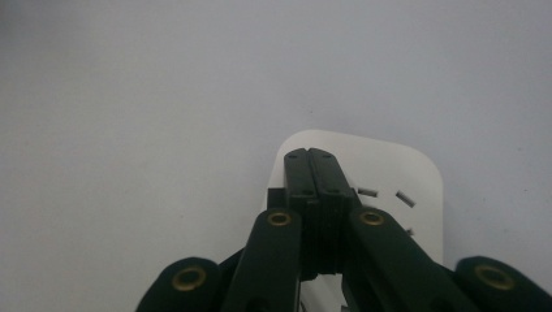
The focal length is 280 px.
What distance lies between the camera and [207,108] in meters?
0.17

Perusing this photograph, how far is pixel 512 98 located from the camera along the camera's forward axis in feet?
0.55

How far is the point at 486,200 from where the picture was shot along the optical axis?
0.459 ft

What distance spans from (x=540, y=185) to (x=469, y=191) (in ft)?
0.12

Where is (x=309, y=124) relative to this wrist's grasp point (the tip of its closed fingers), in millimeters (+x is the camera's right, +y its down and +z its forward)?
(11, -25, 52)

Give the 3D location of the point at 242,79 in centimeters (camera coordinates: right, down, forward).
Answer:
(-2.1, -4.9, 18.1)

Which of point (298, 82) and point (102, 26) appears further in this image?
point (102, 26)

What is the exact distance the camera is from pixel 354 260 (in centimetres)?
6.5

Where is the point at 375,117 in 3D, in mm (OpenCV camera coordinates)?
(58, -22, 164)

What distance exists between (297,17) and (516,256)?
191 millimetres

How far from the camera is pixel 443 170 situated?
14.8 centimetres

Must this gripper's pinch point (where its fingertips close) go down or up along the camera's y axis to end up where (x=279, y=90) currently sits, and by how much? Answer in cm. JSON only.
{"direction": "up", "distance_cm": 4.7}

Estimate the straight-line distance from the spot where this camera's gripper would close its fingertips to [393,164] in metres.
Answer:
0.04

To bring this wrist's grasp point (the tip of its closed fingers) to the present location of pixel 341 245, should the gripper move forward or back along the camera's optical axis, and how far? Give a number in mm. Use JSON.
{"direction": "back", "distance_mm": 39}

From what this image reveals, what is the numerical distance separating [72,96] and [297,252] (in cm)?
19.1

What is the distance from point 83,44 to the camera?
0.661ft

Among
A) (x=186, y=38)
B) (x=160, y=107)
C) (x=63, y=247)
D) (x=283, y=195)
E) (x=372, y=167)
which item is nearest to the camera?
(x=283, y=195)

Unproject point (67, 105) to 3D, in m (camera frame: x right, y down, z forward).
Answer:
(-0.131, -0.031, 0.177)

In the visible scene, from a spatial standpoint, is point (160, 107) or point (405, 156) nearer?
point (405, 156)

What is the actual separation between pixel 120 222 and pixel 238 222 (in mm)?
60

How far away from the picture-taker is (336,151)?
11.8 centimetres

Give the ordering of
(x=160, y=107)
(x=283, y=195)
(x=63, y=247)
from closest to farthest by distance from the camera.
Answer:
1. (x=283, y=195)
2. (x=63, y=247)
3. (x=160, y=107)

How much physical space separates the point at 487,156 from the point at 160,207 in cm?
17.5

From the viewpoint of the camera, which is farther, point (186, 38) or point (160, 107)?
point (186, 38)

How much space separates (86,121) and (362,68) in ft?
0.57

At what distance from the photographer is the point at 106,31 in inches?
8.14

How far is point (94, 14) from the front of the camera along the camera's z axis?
21.6 centimetres
